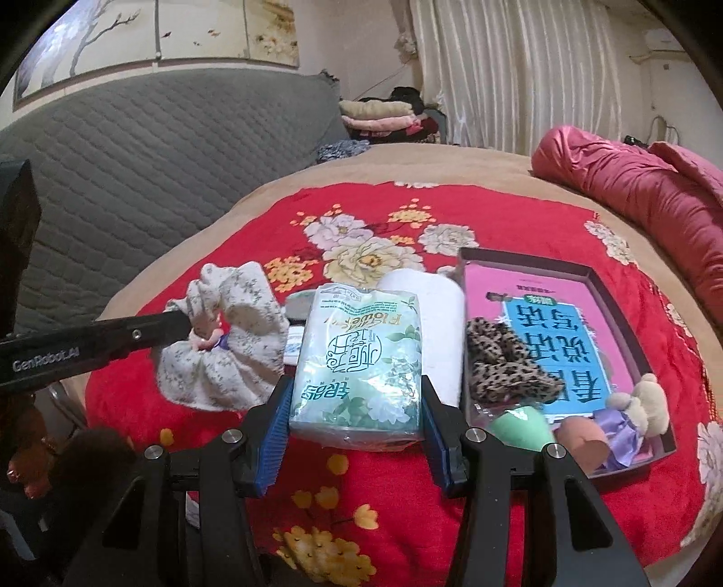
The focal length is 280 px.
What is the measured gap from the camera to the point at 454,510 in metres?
0.151

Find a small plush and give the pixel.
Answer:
(637,407)

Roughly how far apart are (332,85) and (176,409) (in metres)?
2.101

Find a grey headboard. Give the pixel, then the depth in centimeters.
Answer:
[158,154], 54.9 centimeters

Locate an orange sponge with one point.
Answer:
(583,440)

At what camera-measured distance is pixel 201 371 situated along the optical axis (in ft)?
0.437

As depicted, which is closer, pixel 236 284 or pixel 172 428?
pixel 236 284

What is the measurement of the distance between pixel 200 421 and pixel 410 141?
2.017 meters

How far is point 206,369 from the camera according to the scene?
13.2 centimetres

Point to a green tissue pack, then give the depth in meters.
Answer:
(361, 361), 0.113 meters

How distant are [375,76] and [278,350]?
302.3 centimetres

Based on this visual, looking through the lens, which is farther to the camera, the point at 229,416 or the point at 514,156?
the point at 514,156

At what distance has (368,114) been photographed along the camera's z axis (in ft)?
5.257

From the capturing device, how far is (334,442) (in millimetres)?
104

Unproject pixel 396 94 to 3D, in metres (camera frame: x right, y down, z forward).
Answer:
(0.398, -2.129, 2.134)

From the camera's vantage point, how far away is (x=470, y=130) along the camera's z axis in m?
2.186

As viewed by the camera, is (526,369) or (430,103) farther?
(430,103)

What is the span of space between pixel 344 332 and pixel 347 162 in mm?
1226

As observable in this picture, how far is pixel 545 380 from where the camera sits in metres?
0.167

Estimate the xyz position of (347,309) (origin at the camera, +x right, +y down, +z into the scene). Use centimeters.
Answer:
(-0.4, 0.0, 13.2)

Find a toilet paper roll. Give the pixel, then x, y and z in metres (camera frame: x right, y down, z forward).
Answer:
(434, 325), at (0.058, 0.012, 0.203)

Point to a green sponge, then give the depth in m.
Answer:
(524, 427), 0.153 m

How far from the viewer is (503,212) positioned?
54.0 centimetres
